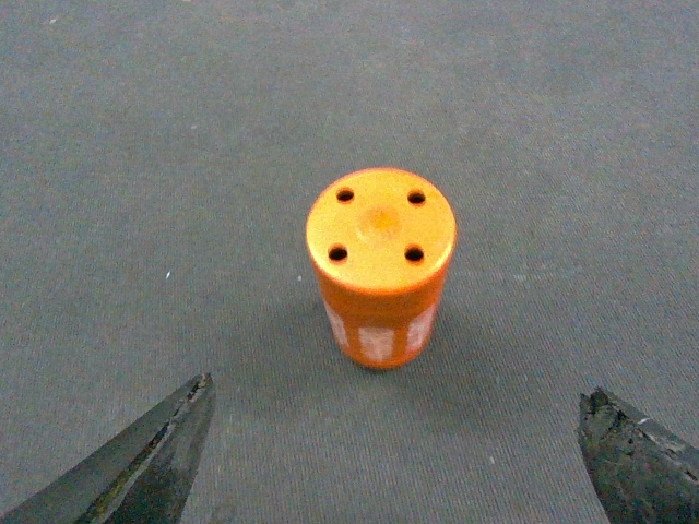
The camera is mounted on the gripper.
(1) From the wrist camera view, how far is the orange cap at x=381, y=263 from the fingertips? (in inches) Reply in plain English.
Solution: Approximately 1.2 in.
